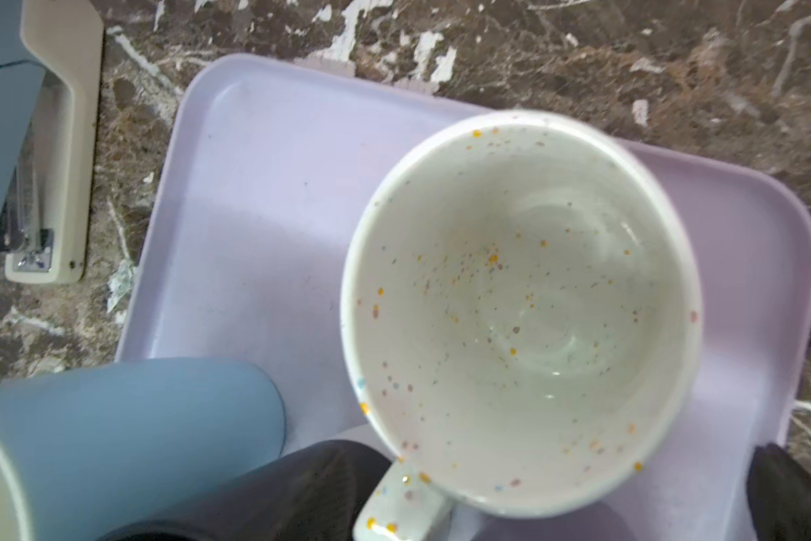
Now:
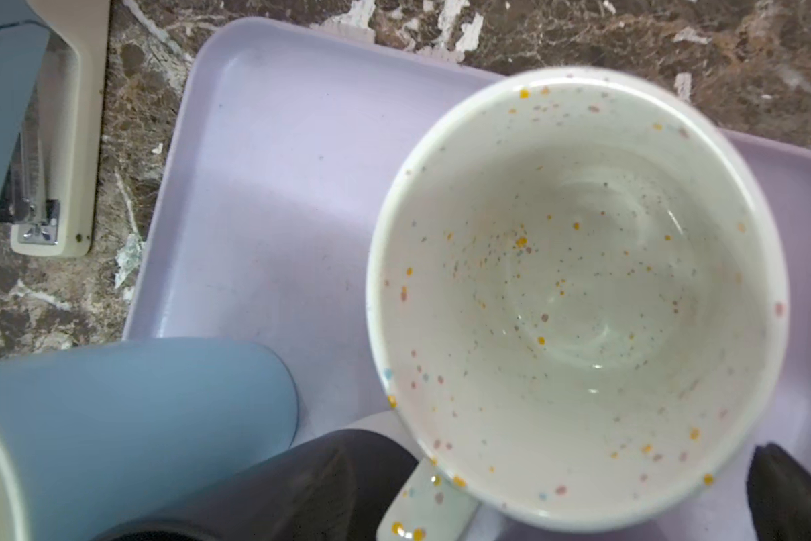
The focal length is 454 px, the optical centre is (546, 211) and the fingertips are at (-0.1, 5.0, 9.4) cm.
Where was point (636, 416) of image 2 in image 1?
[591, 417]
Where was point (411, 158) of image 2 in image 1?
[379, 190]
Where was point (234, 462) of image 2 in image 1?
[226, 472]
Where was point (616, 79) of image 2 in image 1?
[554, 120]
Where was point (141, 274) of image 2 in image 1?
[133, 299]
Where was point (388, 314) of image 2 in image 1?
[361, 330]
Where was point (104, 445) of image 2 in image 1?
[103, 458]
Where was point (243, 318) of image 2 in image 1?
[232, 338]
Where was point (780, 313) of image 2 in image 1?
[694, 320]
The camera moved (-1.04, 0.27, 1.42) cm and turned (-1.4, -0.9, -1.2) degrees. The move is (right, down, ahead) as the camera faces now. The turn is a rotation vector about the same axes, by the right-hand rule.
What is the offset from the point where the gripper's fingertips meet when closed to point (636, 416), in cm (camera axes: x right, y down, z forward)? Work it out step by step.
Same point in image 1: (591, 417)
Lens distortion: small
With the camera's turn undone = (591, 417) rotated by (1.4, 0.9, 1.2) degrees = (594, 405)
Parallax in x = 594 - 636 = -42 px
Pixels from centre = 594 - 546 = 48 px
Depth = (focal length * move right - pixels from centre * move ahead) / parallax = (454 * (-1.04) - 48 * 1.42) / (-42) = (-472.16 - 68.16) / (-42) = -540.32 / (-42) = 12.9 cm
Right of the camera: about 2.6 cm
Down from the camera: about 5.4 cm
From the fingertips = (right, down, depth) - fingertips = (2.6, 5.4, 12.9) - (-0.1, 5.0, 9.4) = (2.7, 0.4, 3.5) cm
Is that point where the fingertips would close? no
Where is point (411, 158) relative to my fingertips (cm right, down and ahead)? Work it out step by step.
Same point in image 1: (379, 190)
Lens distortion: small
With the camera's turn undone = (379, 190) rotated by (1.4, 0.9, 1.2) degrees = (387, 176)
Parallax in x = 387 - 411 = -24 px
Pixels from centre = 387 - 546 = -159 px
Depth = (focal length * move right - pixels from centre * move ahead) / parallax = (454 * (-1.04) - (-159) * 1.42) / (-24) = (-472.16 - (-225.78)) / (-24) = -246.38 / (-24) = 10.3 cm
Right of the camera = (x - centre x) * depth / focal length = (411 - 546) * 10.3 / 454 = -3.1 cm
Down from the camera = (y - centre y) * depth / focal length = (158 - 211) * 10.3 / 454 = -1.2 cm
From the fingertips = (right, down, depth) - fingertips = (-3.1, -1.2, 10.3) - (-0.1, 5.0, 9.4) = (-3.0, -6.2, 0.9) cm
Is that point where the fingertips would close? no
